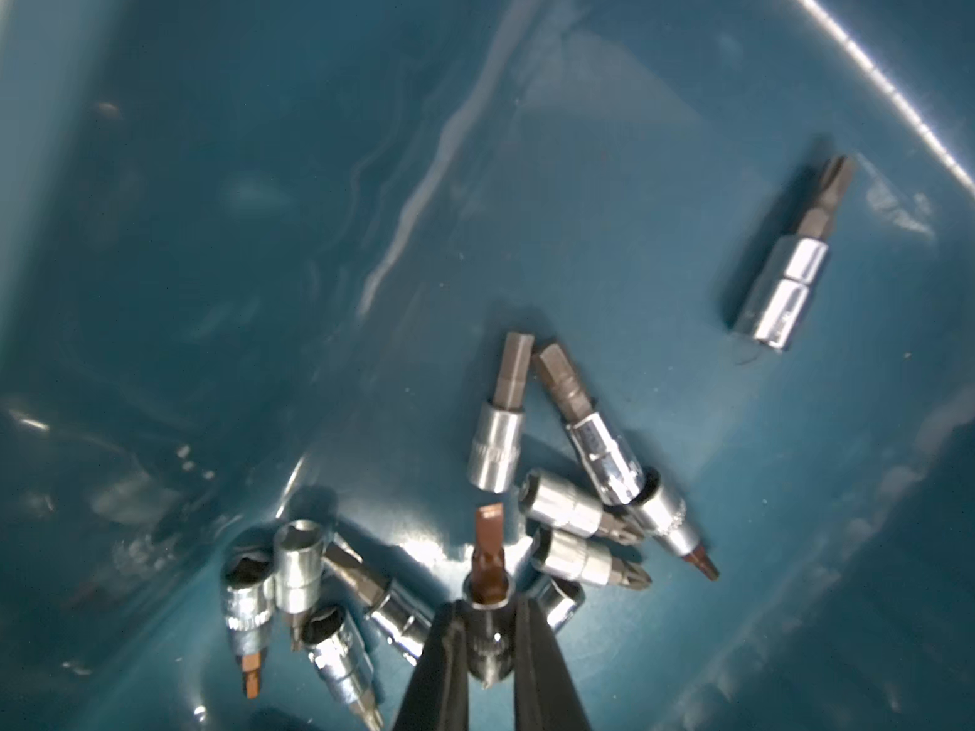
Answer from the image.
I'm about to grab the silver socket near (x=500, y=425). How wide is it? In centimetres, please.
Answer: Approx. 1.1 cm.
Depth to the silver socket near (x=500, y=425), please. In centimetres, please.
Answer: Approx. 9.4 cm.
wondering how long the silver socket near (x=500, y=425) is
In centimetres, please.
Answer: Approx. 1.9 cm.
